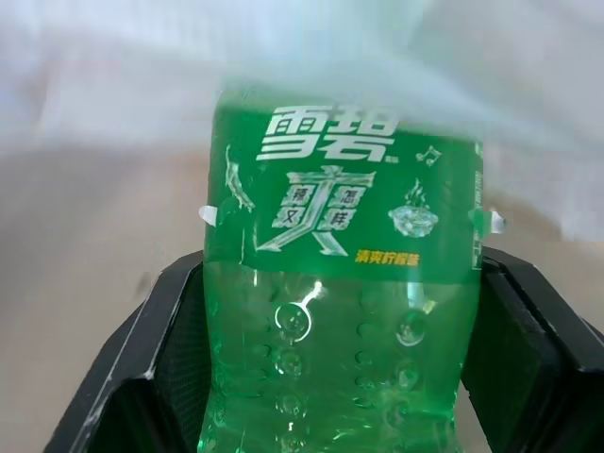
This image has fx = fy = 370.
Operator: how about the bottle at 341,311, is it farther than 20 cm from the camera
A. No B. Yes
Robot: A
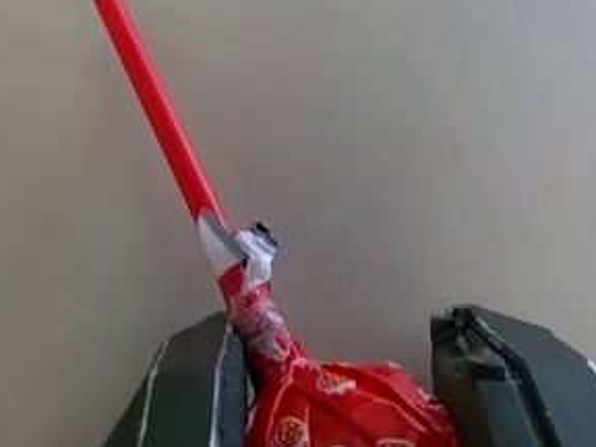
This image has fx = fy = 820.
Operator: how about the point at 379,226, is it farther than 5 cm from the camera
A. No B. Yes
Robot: B
